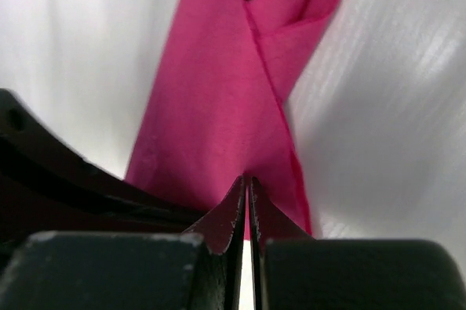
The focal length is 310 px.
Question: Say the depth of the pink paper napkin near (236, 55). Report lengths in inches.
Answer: 5.1 inches

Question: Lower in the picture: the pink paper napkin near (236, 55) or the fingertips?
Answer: the fingertips

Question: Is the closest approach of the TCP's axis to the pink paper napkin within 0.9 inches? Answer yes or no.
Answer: no

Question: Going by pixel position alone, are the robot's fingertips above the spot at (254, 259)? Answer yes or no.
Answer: yes

